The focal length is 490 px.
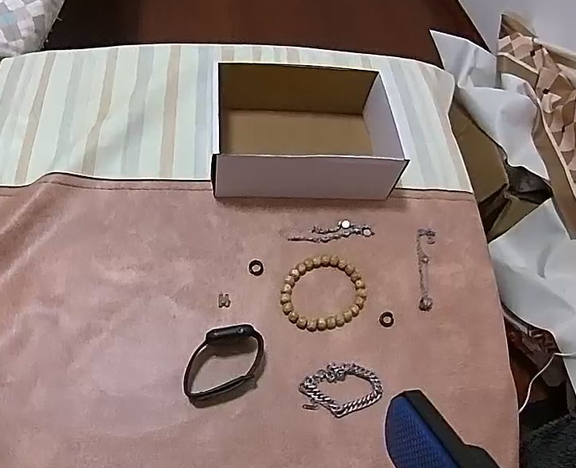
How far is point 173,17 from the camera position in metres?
1.243

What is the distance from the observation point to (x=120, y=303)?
404 millimetres

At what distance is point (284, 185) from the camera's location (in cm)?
46.3

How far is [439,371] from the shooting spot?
424 mm

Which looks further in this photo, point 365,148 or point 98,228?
point 365,148

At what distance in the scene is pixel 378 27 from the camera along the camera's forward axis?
134.6 centimetres

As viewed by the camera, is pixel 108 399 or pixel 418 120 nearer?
pixel 108 399

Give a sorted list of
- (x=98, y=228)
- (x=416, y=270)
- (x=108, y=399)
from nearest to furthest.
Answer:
(x=108, y=399)
(x=98, y=228)
(x=416, y=270)

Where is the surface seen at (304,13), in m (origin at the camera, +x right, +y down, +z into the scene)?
(0.071, -0.638, 1.324)

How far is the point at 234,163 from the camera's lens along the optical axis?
0.423 m

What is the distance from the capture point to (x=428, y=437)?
96 mm

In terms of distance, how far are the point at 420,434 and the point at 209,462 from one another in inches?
11.93

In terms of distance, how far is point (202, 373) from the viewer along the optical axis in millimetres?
389

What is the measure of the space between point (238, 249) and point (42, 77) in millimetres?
330

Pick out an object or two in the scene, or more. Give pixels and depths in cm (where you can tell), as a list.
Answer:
- silver chain bracelet (340, 388)
- thin silver chain (329, 233)
- wooden bead bracelet (320, 291)
- empty white cardboard box (305, 182): 46.1 cm
- black band (224, 364)
- table (52, 347): 37.4 cm

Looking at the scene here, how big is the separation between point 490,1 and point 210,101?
1099mm

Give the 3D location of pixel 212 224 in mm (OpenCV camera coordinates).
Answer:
(-71, -9, 457)

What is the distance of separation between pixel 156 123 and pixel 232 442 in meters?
0.333
